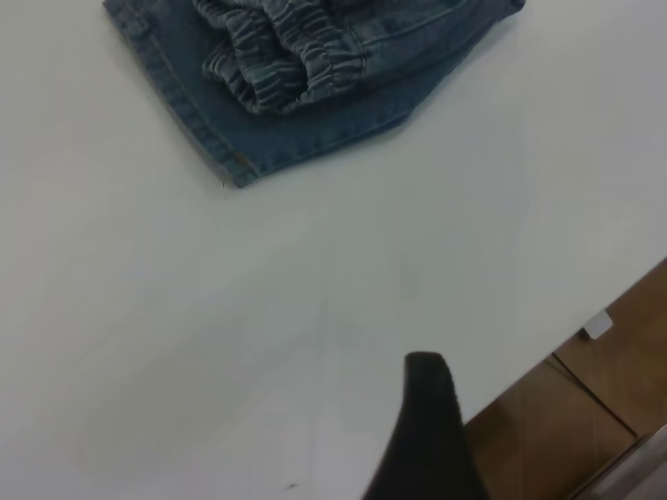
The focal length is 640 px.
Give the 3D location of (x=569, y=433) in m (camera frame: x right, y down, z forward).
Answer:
(0.458, 0.353, 1.289)

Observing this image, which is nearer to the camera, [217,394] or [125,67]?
[217,394]

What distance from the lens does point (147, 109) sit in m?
0.49

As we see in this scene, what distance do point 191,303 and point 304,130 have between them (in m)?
0.15

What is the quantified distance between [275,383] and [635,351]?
1170mm

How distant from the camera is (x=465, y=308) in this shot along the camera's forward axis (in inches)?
16.99

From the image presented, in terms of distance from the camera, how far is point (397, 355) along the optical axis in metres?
0.42

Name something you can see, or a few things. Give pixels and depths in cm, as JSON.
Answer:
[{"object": "pants", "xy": [314, 94], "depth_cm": 44.4}]

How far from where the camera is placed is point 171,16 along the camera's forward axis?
0.51 m

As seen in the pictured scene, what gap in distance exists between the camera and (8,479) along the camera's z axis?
0.38 metres

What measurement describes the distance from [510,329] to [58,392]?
0.29 m

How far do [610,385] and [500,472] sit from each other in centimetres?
30.0

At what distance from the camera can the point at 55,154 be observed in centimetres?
47.5

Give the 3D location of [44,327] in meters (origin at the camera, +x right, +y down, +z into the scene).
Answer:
(-0.193, 0.046, 0.421)

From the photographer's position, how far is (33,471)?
1.261 ft

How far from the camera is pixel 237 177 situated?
0.46m
